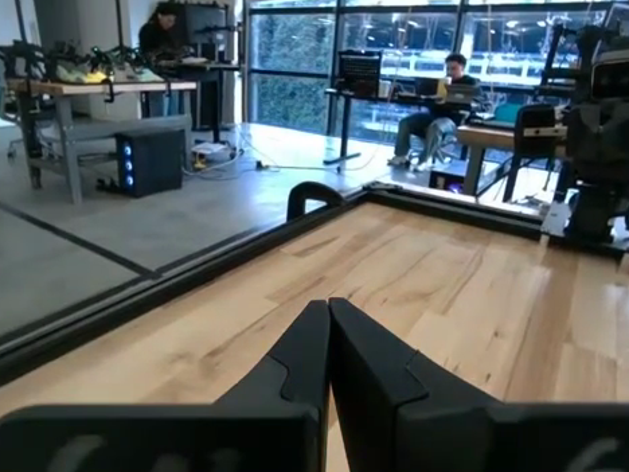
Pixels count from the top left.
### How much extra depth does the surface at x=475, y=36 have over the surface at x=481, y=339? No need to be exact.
Roughly 12 ft farther from the camera.

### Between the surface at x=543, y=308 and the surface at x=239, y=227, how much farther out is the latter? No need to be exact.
The surface at x=239, y=227 sits 8 ft further back.

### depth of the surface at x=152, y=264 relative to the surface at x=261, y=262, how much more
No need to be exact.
6 ft farther.

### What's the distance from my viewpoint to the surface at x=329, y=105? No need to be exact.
Close to 16 ft.

